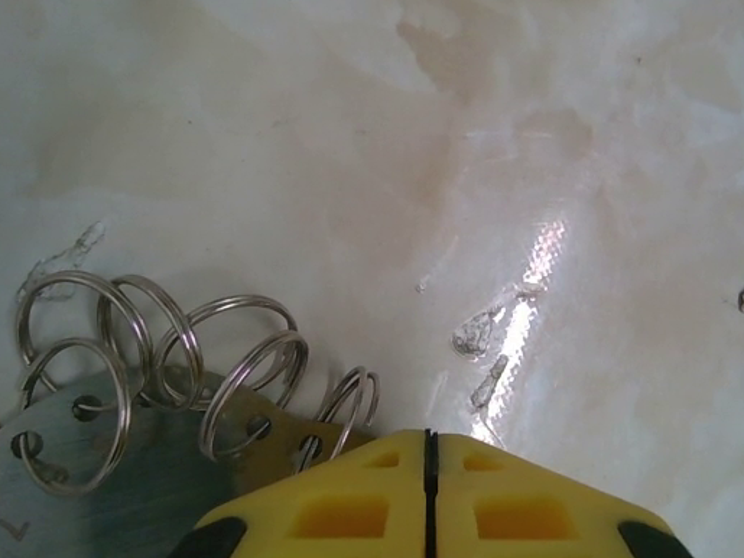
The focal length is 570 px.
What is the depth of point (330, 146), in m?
0.10
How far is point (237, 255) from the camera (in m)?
0.10
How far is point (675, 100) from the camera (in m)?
0.12
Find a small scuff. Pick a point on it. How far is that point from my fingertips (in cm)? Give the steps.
Where the fingertips would meet: at (433, 462), depth ≈ 9.4 cm
Small scuff: at (484, 393), depth ≈ 11.0 cm
Ahead = object depth − fingertip depth = 11.0 − 9.4 = 1.6 cm
Right of the fingertips ≈ 1.0 cm
Down from the fingertips ≈ -0.7 cm
Total distance = √(ahead² + right² + down²) = √(1.6² + 1.0² + (-0.7)²) = 2.0 cm
